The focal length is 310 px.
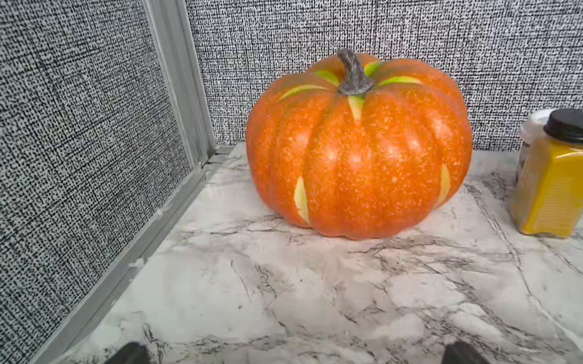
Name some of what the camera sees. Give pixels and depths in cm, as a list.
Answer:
- orange pumpkin [359, 154]: 23.6 cm
- yellow spice jar [560, 177]: 25.9 cm

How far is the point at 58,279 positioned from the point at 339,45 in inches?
16.25

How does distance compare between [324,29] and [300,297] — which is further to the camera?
[324,29]

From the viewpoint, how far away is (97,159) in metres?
0.331

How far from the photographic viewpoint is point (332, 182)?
24.4 centimetres

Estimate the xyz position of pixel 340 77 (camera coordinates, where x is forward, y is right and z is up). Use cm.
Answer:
(32.0, 5.1, 10.1)

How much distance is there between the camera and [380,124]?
0.781 ft

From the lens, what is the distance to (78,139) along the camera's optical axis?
1.014 feet

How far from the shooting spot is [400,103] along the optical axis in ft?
0.805

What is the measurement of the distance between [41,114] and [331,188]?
266 millimetres

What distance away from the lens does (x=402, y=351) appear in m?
0.217

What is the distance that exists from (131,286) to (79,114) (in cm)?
17.0

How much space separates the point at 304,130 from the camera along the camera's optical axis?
0.821ft

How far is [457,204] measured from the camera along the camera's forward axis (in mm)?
336

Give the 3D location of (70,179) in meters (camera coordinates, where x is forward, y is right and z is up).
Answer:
(0.303, -0.219, 0.002)

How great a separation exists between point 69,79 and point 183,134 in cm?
17.7

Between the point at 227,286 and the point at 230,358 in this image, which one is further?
the point at 227,286
